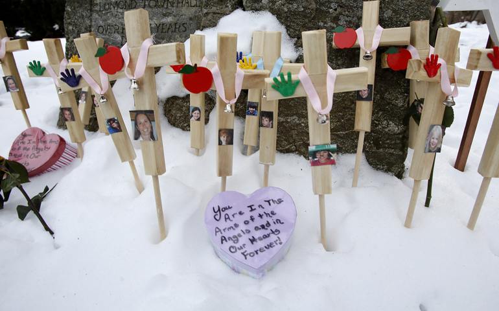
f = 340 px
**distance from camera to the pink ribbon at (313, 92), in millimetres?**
approx. 835 mm

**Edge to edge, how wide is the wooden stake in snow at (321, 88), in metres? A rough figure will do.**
approx. 0.24 m

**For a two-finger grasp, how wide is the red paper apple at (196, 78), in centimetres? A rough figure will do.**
approx. 7 cm

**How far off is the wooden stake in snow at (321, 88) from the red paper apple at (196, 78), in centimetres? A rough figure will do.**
approx. 31 cm

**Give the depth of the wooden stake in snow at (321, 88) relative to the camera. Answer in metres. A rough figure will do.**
approx. 0.84 m

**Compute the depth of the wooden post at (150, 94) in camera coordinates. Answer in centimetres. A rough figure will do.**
approx. 90 cm

